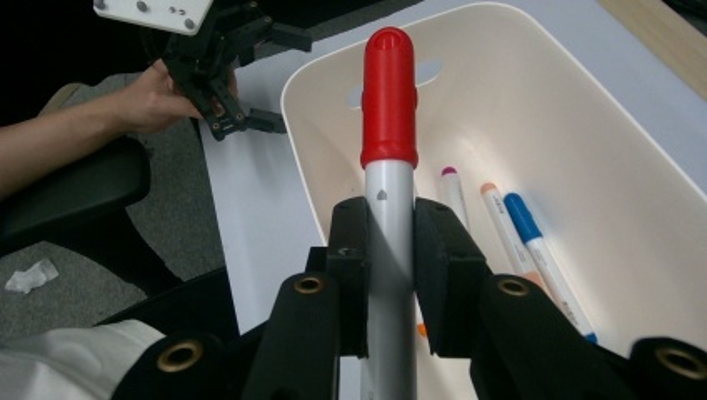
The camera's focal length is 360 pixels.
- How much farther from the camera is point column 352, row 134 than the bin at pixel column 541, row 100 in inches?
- ~2.3 in.
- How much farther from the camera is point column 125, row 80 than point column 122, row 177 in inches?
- ~42.4 in.
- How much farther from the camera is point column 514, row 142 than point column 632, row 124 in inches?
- ~4.6 in.
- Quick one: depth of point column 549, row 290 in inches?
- ~11.3 in.
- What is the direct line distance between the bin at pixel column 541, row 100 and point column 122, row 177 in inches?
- ~15.5 in.
